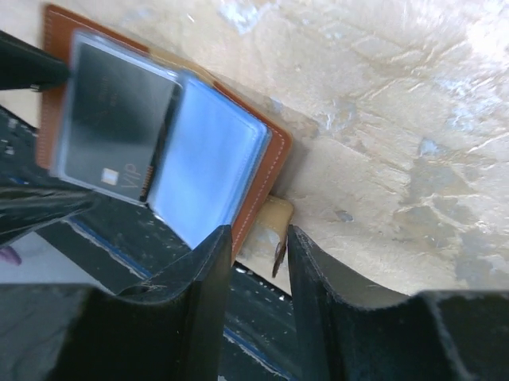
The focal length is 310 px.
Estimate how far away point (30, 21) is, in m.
0.218
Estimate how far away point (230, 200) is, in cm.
16.8
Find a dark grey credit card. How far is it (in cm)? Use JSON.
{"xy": [119, 99], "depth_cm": 16.9}
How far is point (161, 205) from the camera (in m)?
0.204
